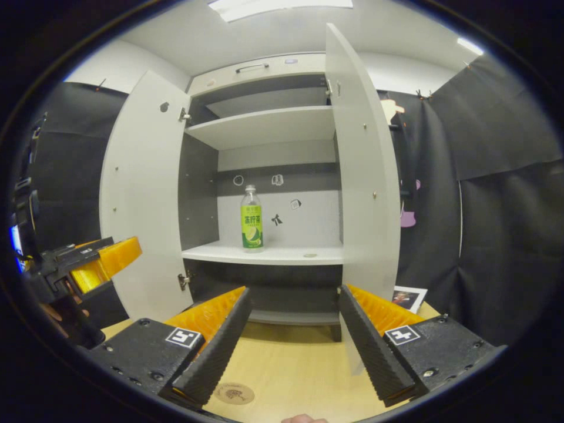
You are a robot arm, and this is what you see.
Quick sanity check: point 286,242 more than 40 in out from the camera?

Nope

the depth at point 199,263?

23 in

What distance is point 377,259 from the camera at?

7 in

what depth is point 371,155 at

7 in

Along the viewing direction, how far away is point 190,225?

22 in

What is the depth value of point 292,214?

26 in

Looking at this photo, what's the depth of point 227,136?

23 in

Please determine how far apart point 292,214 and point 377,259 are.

20 in

